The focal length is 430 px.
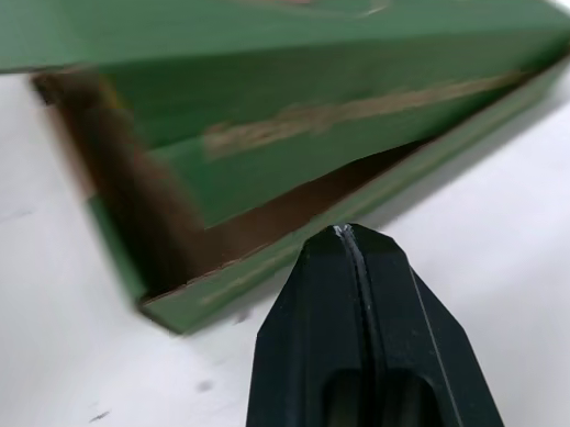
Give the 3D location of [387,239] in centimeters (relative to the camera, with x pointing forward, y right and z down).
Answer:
(8.3, 2.0, 0.5)

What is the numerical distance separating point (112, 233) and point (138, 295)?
2.4 centimetres

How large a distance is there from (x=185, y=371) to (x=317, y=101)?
0.320 ft

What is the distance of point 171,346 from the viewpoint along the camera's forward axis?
0.486ft

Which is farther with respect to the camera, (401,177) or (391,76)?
(401,177)

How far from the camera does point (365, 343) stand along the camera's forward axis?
6.3cm

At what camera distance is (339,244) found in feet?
0.262

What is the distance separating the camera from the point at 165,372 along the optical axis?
0.144 metres

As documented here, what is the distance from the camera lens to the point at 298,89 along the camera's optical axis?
9.7 centimetres

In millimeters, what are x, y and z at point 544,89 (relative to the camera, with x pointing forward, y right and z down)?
(184, 118, -56)

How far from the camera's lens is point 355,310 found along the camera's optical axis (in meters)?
0.066

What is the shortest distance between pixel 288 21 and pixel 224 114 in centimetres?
2.7

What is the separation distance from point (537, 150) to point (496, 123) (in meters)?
0.022

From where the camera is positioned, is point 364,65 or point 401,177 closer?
point 364,65

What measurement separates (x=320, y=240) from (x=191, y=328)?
0.281 feet

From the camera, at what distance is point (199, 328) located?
5.93 inches

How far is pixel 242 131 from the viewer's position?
0.097 m

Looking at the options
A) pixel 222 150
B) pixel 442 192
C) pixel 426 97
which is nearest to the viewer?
pixel 222 150

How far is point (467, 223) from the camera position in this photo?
0.169m

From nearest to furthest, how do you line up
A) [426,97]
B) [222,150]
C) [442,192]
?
[222,150]
[426,97]
[442,192]

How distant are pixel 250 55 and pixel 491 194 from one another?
0.133 m

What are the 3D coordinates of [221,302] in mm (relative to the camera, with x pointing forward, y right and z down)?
(147, -21, 30)

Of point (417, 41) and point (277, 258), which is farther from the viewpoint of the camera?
point (277, 258)
